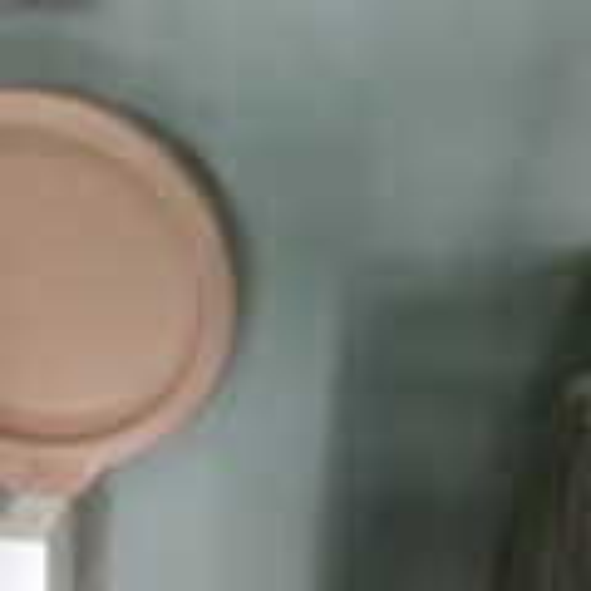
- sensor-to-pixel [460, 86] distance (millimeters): 246
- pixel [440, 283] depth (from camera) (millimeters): 269
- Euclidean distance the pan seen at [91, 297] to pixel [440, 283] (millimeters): 124
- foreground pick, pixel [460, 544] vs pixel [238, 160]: pixel [238, 160]
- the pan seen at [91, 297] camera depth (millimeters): 262
